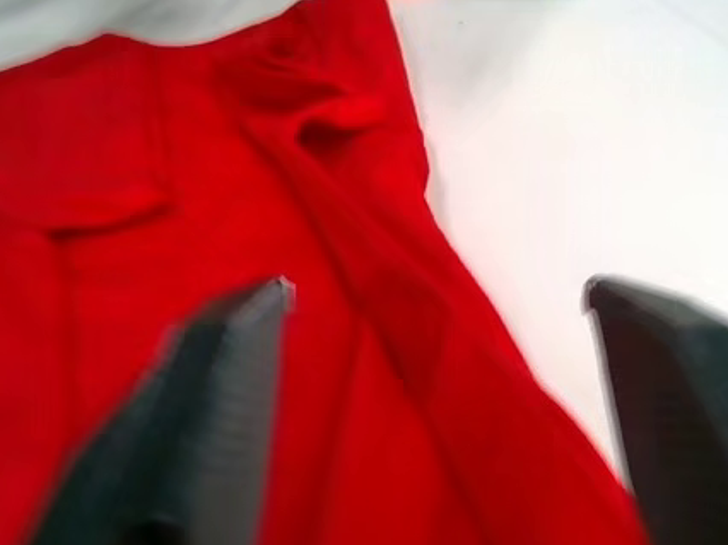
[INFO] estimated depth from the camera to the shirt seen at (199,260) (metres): 0.246
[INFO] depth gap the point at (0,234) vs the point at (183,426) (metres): 0.192
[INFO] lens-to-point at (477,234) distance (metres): 0.249
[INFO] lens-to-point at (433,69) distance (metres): 0.339
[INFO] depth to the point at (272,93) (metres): 0.313
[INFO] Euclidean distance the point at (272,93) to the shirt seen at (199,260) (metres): 0.105
